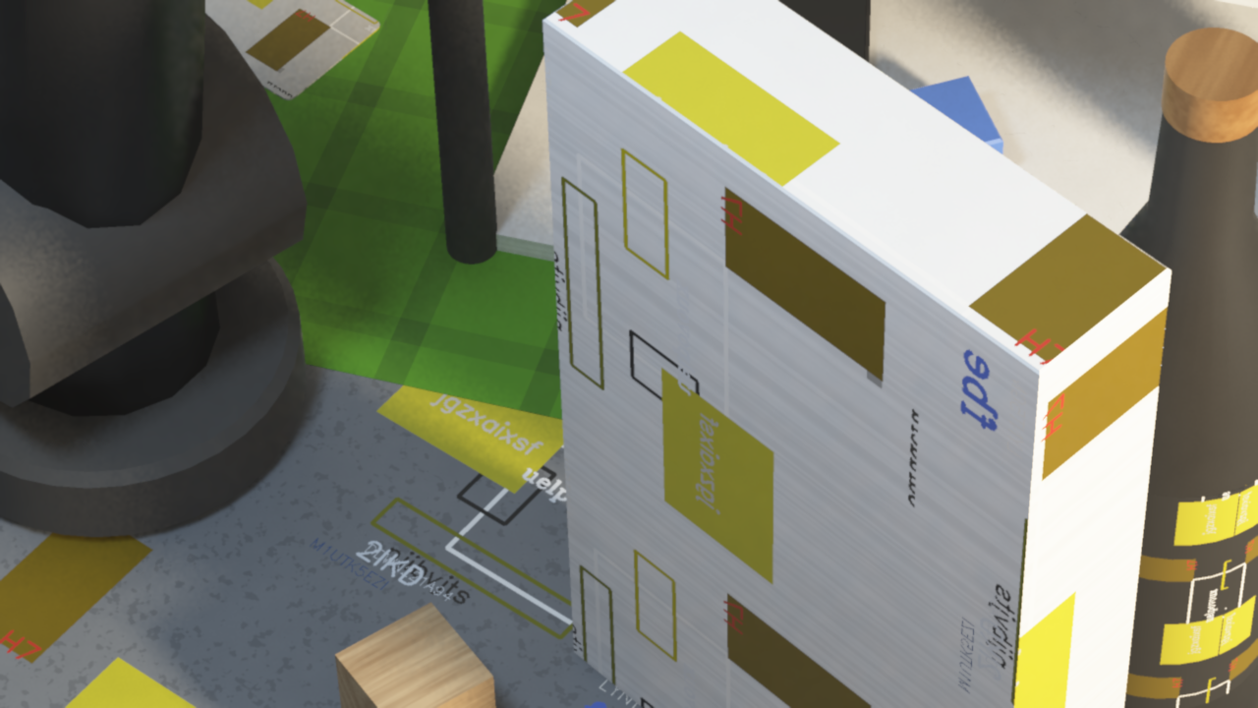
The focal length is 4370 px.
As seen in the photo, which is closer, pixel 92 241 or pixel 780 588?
pixel 780 588

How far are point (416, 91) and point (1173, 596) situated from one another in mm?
429

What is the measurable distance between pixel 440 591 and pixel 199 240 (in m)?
0.15

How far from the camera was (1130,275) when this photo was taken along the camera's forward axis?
120.2 centimetres

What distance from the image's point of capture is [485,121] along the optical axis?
1.57 metres

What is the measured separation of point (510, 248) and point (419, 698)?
0.779 feet

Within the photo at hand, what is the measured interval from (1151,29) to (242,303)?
0.38 metres

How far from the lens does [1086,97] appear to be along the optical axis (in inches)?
65.35

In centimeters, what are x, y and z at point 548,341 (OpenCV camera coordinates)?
(-2.9, -0.4, 159.6)

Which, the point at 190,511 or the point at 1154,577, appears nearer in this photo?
the point at 1154,577

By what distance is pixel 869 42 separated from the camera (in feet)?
5.49

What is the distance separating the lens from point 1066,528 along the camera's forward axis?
124.9 cm

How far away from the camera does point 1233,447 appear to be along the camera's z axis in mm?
1334

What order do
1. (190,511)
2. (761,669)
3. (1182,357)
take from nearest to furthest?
1. (1182,357)
2. (761,669)
3. (190,511)

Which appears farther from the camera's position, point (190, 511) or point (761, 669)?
point (190, 511)

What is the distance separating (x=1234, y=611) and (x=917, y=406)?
21.0 cm

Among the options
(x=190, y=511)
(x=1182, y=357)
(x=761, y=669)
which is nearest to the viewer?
(x=1182, y=357)

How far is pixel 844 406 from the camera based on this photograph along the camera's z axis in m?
1.27

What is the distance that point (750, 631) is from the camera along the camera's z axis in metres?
1.39

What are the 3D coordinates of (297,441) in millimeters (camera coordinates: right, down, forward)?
(-119, 31, 1568)

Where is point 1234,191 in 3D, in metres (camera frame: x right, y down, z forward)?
(0.178, -0.048, 1.281)

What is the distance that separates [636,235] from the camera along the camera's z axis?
1.30 m

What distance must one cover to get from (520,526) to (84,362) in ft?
0.55
